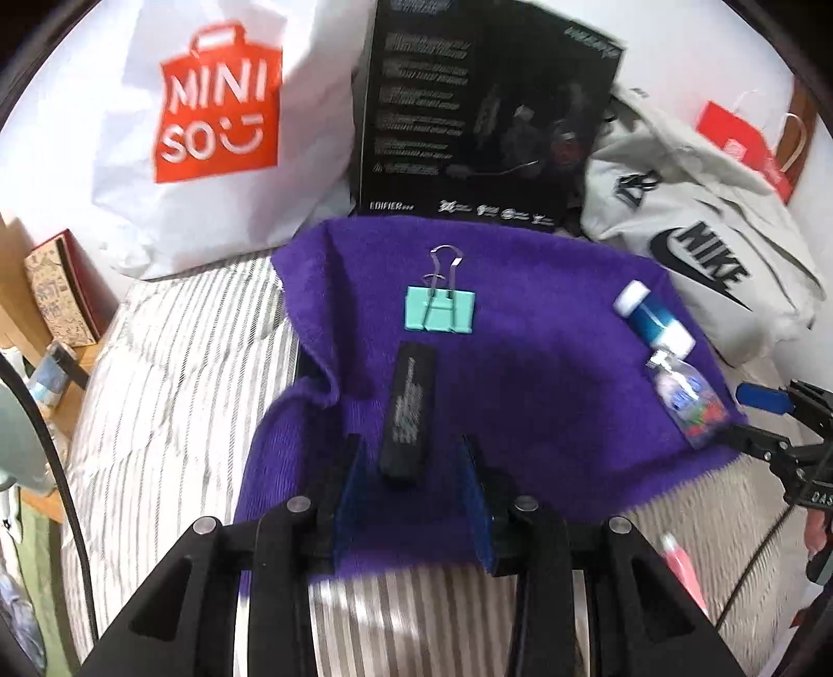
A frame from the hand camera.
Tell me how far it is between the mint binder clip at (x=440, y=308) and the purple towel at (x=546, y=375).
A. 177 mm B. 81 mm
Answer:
B
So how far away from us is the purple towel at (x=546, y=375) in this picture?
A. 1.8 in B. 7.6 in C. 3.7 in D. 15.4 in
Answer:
B
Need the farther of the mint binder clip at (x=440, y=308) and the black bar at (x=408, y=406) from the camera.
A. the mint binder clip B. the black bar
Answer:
A
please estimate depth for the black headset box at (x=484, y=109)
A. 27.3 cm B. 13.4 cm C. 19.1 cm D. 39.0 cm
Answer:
C
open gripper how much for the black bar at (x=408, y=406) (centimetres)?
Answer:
2.3 cm.
